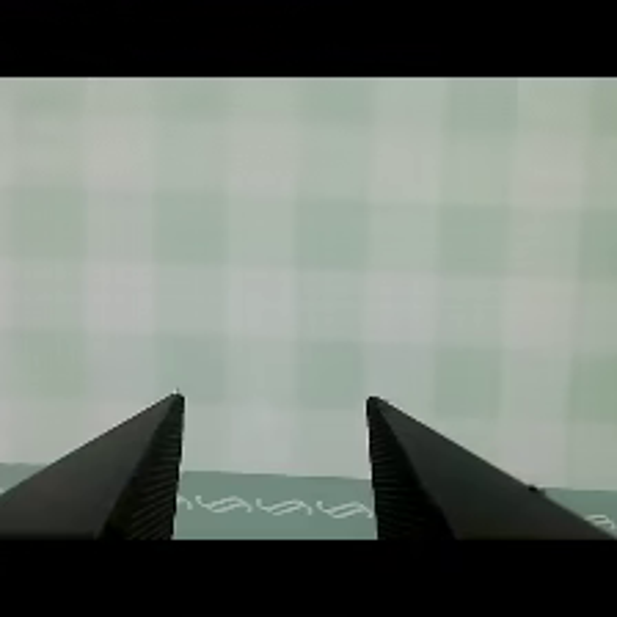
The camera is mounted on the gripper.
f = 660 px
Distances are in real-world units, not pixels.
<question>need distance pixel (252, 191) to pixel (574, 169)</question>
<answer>6.7 inches.</answer>
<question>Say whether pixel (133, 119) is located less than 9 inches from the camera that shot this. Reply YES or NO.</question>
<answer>NO.</answer>
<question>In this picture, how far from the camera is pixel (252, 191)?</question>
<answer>14.0 inches.</answer>
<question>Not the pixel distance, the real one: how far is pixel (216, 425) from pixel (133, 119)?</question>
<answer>6.8 inches.</answer>
